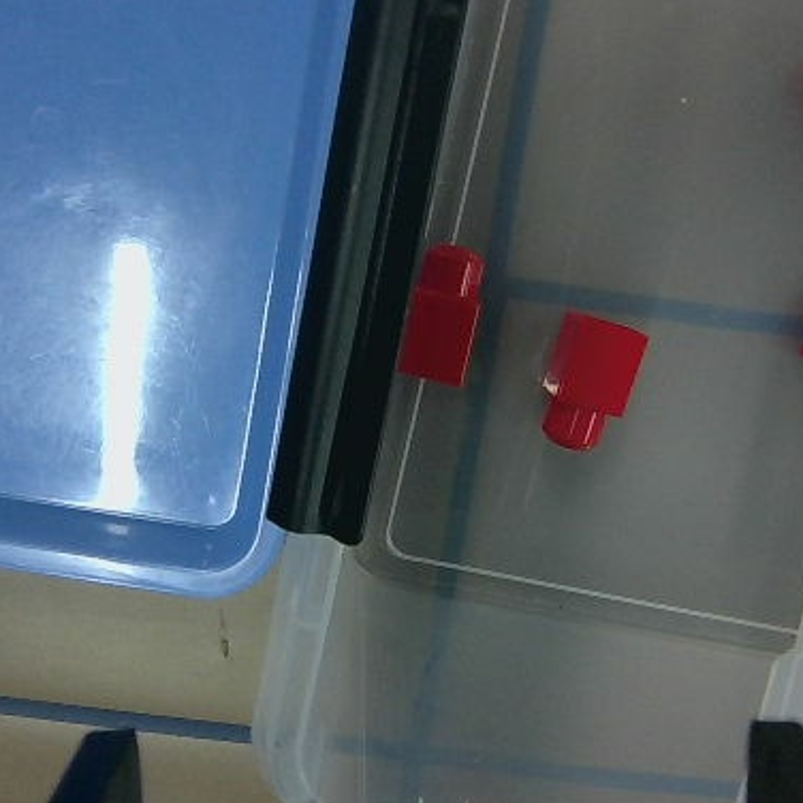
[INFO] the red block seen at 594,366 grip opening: 1.4 inches.
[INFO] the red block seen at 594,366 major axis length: 2.3 inches.
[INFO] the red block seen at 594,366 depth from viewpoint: 16.6 inches.
